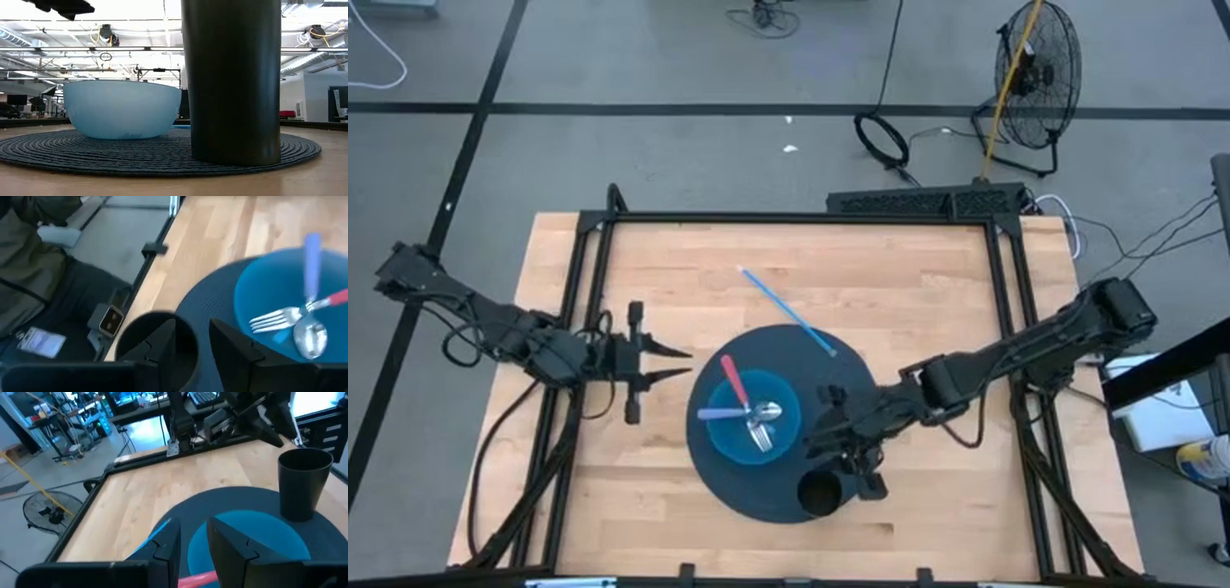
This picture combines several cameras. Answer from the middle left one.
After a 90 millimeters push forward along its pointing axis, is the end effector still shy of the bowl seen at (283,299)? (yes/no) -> yes
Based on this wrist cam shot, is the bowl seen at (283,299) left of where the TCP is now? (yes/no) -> no
